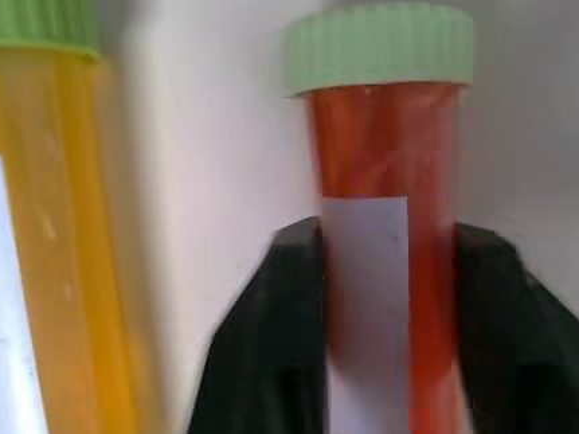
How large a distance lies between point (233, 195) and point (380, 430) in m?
0.054

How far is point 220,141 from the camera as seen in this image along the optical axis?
4.34 inches

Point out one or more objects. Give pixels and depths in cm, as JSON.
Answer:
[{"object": "red test tube", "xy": [383, 148], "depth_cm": 8.1}]

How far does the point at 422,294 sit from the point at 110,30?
0.261 feet

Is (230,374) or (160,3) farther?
(160,3)

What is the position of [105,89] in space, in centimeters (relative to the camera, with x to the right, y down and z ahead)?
(-3.7, -2.6, 11.1)

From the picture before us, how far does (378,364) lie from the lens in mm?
88

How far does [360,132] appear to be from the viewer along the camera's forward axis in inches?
3.20

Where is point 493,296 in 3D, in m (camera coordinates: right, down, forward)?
(0.029, 0.011, 0.073)

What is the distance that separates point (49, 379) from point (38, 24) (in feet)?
0.214

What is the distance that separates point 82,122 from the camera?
10.6cm

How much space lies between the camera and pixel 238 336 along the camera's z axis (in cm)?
7.1

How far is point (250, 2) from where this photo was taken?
0.104m

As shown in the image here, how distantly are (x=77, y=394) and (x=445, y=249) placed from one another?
7.7 cm

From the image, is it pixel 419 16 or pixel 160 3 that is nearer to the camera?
pixel 419 16

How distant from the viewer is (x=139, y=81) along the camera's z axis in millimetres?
110

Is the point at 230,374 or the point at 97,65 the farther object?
the point at 97,65

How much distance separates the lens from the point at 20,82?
0.313ft
